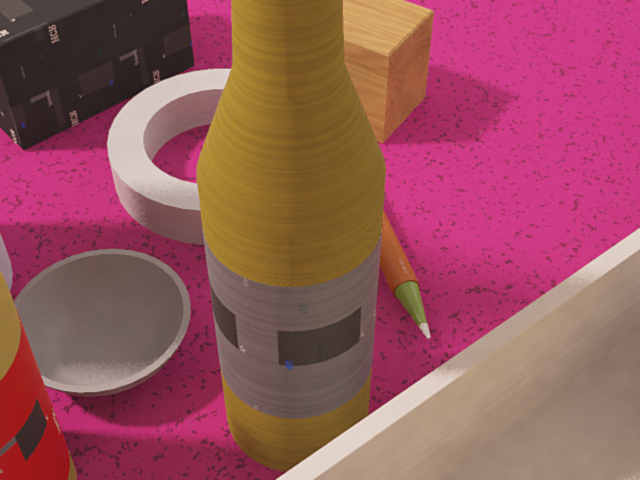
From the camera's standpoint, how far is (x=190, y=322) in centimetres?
42.7

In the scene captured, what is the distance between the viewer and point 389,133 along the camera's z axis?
1.684ft

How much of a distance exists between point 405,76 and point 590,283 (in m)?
0.194

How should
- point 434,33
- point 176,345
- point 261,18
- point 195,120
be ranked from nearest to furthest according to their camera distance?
point 261,18 < point 176,345 < point 195,120 < point 434,33

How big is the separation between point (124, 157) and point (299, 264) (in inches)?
8.35

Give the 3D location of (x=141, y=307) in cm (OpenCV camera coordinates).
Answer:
(-8.1, 3.1, 42.5)

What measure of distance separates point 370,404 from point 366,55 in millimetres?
183

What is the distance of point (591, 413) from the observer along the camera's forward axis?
391 mm

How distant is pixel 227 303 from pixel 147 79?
264mm

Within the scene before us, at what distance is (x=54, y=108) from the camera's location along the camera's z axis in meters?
0.505

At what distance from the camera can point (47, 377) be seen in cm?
38.8

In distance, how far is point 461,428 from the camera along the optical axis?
0.349 m

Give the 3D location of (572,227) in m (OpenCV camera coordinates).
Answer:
(0.127, -0.006, 0.469)

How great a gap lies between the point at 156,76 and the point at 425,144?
16.2cm

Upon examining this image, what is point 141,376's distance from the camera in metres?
0.377

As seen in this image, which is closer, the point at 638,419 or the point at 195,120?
the point at 638,419

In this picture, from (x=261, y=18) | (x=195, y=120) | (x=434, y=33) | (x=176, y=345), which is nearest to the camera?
(x=261, y=18)

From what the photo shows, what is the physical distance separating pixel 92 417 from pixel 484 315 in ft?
0.591

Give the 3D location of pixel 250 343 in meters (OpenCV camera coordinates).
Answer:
(-0.024, 0.035, 0.318)

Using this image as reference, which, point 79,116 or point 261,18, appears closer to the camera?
point 261,18

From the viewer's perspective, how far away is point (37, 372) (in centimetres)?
32.0

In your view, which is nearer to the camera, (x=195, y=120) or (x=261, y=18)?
(x=261, y=18)

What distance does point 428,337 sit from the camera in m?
0.412
